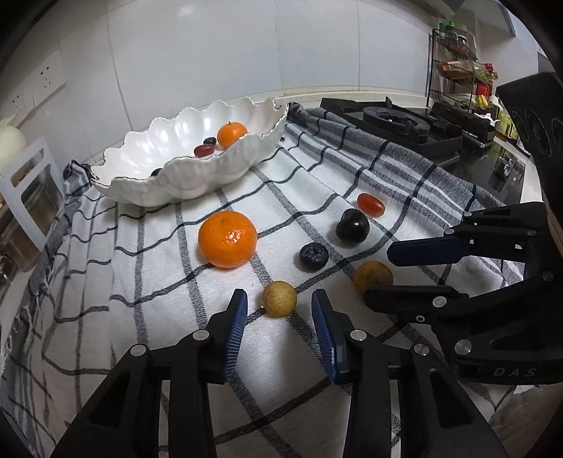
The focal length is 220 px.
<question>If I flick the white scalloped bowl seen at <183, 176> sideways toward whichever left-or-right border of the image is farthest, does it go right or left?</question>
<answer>right</answer>
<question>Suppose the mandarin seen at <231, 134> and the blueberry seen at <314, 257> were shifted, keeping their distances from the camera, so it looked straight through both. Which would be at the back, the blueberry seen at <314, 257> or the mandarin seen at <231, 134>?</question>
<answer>the mandarin</answer>
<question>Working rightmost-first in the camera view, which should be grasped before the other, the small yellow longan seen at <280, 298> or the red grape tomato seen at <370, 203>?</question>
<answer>the red grape tomato</answer>
